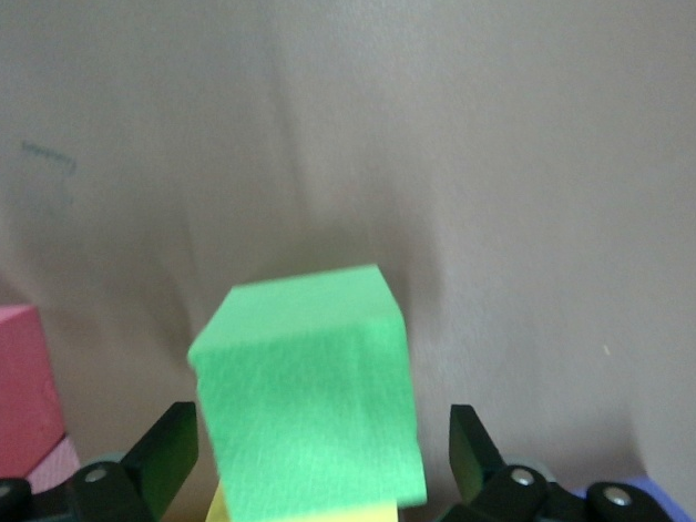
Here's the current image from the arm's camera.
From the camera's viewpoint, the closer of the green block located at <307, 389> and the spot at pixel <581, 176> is the green block located at <307, 389>.
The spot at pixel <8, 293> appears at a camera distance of 17.1cm.
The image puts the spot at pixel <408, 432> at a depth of 12.0cm.
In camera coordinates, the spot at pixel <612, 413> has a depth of 19.4cm.
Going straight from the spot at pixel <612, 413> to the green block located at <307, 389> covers 15.7cm.
